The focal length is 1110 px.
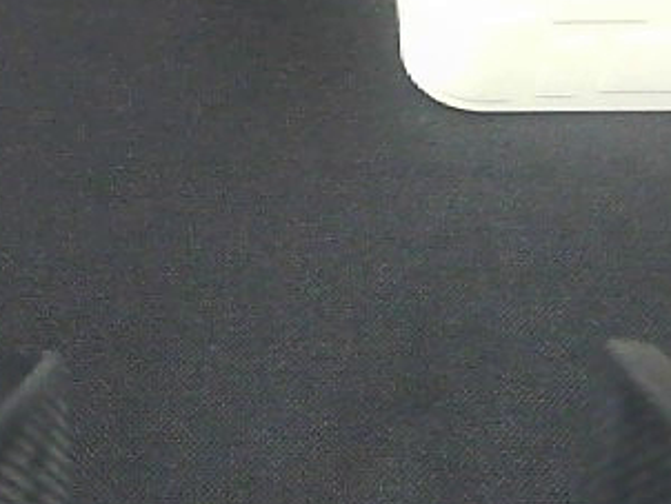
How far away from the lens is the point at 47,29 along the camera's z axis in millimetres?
471

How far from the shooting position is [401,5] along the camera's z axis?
0.449 m

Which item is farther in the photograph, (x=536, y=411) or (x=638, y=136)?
(x=638, y=136)

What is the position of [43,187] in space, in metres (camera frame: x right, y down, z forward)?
(-0.113, -0.025, 0.427)

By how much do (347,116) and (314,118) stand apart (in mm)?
14

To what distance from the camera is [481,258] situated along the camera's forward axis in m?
0.416

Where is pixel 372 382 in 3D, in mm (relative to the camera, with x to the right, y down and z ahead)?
(13, 45, 388)

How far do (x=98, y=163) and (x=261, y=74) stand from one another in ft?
0.257

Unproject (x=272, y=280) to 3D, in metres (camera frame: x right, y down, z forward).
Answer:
(-0.023, 0.010, 0.408)

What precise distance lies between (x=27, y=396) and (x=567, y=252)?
331 millimetres

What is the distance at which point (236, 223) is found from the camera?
421mm

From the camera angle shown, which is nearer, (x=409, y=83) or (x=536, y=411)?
(x=536, y=411)

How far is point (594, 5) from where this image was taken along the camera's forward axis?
0.392 metres

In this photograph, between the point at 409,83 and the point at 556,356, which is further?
the point at 409,83

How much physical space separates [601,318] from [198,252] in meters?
0.148

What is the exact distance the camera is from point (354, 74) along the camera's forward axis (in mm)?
463

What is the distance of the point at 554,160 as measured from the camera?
0.441m

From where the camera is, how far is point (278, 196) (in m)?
0.428

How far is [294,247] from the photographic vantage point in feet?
1.364

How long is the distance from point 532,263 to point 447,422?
7.2 centimetres

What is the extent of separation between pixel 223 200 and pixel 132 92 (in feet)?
0.222
